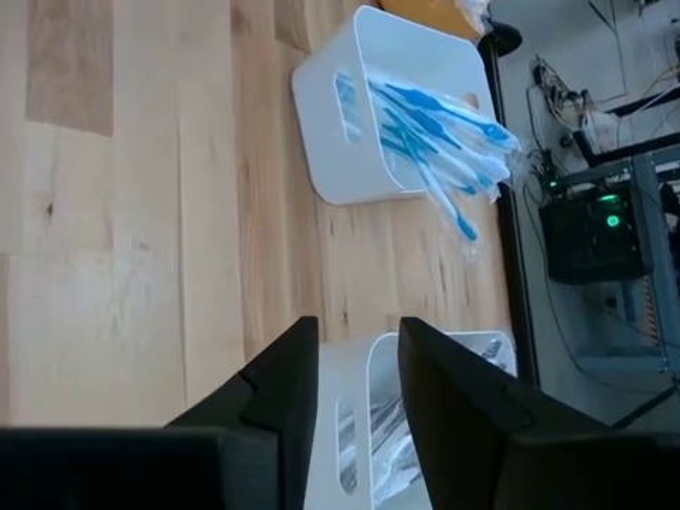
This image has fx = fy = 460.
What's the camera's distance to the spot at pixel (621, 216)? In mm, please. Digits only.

2812

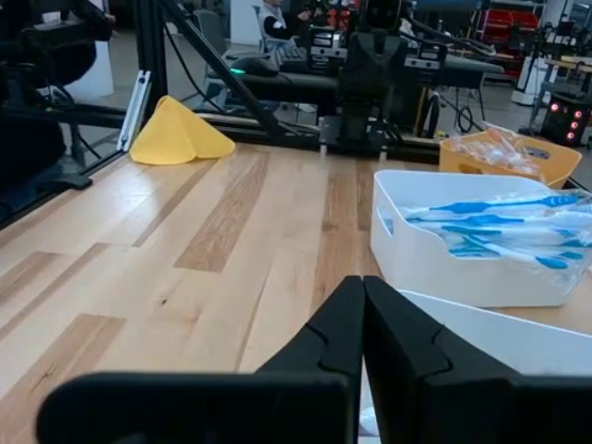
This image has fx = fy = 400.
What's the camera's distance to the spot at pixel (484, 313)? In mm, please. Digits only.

223

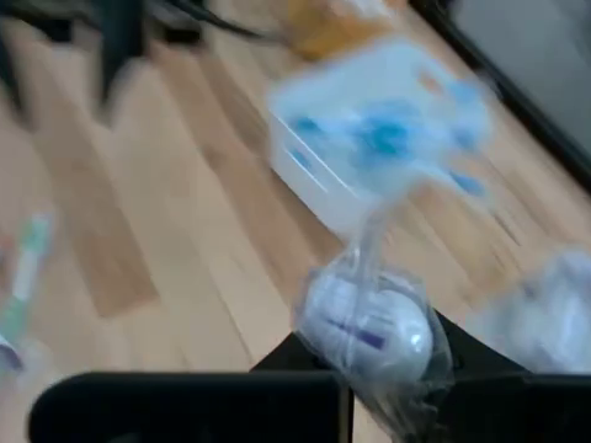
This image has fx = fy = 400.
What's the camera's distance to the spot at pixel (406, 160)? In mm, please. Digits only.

375

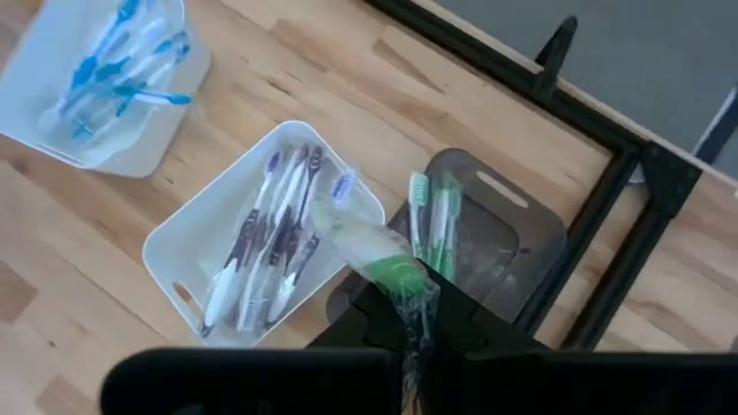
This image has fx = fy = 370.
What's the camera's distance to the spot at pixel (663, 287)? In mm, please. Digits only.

393

